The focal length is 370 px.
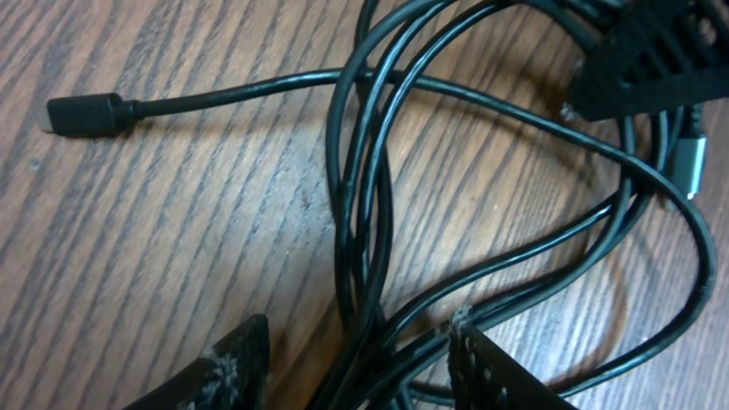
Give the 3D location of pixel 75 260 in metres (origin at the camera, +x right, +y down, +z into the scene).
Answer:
(-0.092, 0.017, 0.117)

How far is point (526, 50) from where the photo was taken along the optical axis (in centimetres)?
14.8

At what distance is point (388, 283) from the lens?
0.416 ft

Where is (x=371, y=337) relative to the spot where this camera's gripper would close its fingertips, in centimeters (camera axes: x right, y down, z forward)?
(0.3, 0.9, 2.4)

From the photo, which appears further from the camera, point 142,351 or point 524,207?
point 524,207

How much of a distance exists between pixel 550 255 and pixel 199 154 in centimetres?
13.0

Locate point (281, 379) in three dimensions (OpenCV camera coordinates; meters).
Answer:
(-0.027, 0.056, 0.118)

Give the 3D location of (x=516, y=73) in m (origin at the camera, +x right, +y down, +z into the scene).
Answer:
(0.060, -0.052, 0.146)

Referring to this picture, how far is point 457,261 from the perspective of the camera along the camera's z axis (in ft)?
0.43

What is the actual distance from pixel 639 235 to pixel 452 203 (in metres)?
0.07

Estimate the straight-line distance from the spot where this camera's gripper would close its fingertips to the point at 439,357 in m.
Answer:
0.04

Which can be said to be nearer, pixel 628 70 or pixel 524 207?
pixel 628 70

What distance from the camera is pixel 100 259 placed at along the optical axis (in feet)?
0.39

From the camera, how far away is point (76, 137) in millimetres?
123

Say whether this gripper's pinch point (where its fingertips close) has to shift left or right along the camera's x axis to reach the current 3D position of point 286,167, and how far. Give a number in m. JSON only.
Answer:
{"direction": "left", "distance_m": 0.027}

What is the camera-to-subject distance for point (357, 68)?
0.11m

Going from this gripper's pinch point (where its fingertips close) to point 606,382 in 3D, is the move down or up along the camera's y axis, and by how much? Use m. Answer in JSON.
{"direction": "down", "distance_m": 0.029}

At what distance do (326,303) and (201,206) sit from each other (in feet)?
0.17

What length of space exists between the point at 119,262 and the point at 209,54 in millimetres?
78

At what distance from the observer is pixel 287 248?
12.5cm

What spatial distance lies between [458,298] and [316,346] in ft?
0.17

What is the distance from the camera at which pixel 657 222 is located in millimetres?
142

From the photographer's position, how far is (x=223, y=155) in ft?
0.42

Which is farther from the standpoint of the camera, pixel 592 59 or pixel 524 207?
pixel 524 207

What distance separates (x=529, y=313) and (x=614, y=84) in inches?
3.18
